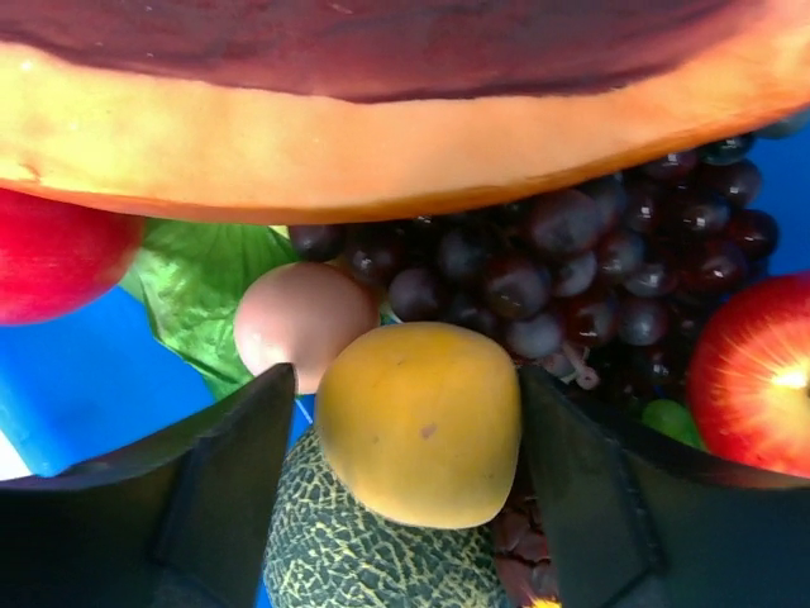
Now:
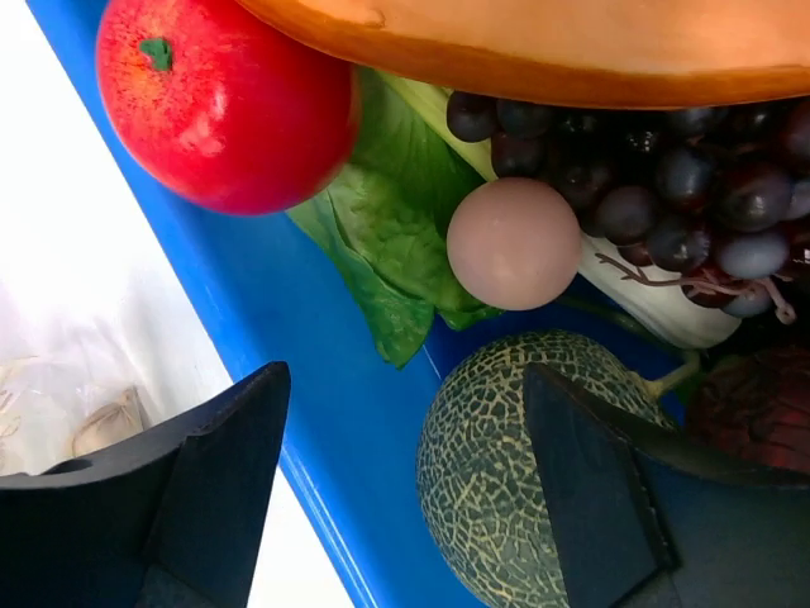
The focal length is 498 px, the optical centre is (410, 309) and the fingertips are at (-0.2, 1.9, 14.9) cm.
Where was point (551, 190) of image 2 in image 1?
[334, 275]
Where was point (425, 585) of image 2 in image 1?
out of view
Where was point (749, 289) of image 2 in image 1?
[549, 359]
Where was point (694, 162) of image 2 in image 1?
[464, 247]
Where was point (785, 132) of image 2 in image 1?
[530, 225]
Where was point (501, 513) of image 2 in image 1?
[316, 601]
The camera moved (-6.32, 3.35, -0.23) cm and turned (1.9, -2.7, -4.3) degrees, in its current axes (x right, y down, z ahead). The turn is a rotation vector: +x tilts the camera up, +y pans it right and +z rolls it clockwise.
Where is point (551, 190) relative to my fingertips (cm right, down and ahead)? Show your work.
Match in image 1: (334, 275)
Lens distortion: small
Without the rotation = (334, 275) rotated by (-1.9, 2.7, 4.3) degrees = (360, 287)
Disparity in x = 360 - 551 = -191 px
Pixels from centre = 360 - 410 = -50 px
Depth = (focal length * move right - pixels from centre * move ahead) / disparity = (498 * (-6.32) - (-50) * (-0.23)) / (-191) = (-3147.36 - 11.5) / (-191) = -3158.86 / (-191) = 16.5 cm
Right of the camera = (x - centre x) * depth / focal length = (551 - 410) * 16.5 / 498 = 4.7 cm
Down from the camera = (y - centre y) * depth / focal length = (190 - 309) * 16.5 / 498 = -3.9 cm
Offset = (right, down, depth) - fingertips = (4.7, -3.9, 16.5) - (-0.2, 1.9, 14.9) = (4.9, -5.8, 1.6) cm
Would the fingertips close on that exact spot? no
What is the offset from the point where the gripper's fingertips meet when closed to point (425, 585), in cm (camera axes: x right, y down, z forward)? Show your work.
Match in image 1: out of view, so can't triangulate
Estimated depth ≈ 19.7 cm
Right of the camera ≈ 0.6 cm
Down from the camera ≈ 11.1 cm
Offset = (right, down, depth) - fingertips = (0.6, 11.1, 19.7) - (-0.2, 1.9, 14.9) = (0.8, 9.2, 4.8) cm
Would the fingertips close on that exact spot? no
